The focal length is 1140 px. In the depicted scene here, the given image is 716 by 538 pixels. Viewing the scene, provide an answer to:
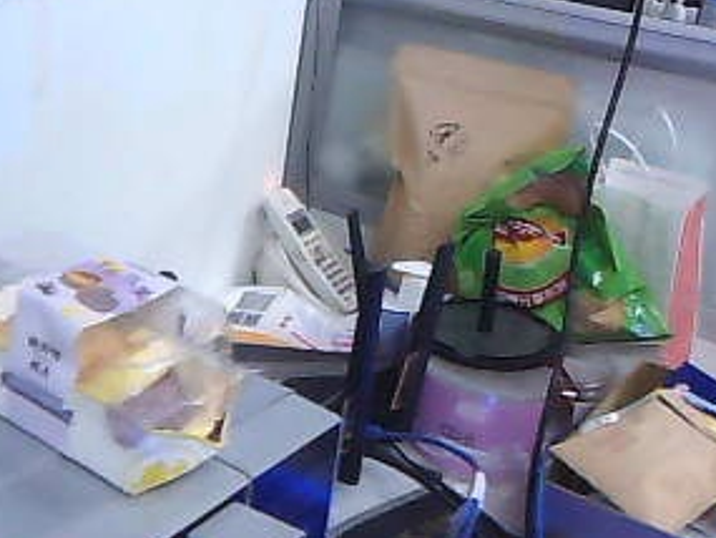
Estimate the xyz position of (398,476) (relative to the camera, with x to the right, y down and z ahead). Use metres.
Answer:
(0.032, 0.170, 0.964)

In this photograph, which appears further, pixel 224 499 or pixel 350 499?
pixel 350 499

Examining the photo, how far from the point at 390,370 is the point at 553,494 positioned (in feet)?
0.603

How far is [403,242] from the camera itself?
1.278 meters

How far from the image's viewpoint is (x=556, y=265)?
1.142 metres

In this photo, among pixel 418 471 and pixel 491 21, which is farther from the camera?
pixel 491 21

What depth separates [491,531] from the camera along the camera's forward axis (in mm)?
933

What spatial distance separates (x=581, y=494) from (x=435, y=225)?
0.379 metres

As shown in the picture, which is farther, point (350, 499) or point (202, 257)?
point (202, 257)

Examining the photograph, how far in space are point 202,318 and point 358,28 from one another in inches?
37.56

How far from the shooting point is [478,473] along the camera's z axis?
3.085 feet

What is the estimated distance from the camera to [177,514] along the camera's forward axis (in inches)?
18.53

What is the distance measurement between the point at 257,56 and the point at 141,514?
0.773m

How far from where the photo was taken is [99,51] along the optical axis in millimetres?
951

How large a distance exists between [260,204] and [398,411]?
0.349 m

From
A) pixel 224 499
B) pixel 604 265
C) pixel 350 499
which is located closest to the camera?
pixel 224 499

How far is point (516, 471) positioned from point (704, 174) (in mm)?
435

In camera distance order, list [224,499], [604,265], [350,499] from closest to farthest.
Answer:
[224,499]
[350,499]
[604,265]

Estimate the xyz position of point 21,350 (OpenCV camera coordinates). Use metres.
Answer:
(-0.146, 0.036, 0.487)

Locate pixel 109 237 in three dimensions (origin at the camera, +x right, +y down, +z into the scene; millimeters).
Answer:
(-232, -29, 1048)

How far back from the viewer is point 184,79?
1.071m

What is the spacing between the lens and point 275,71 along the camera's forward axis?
121.1 cm

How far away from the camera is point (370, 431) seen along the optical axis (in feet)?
3.275
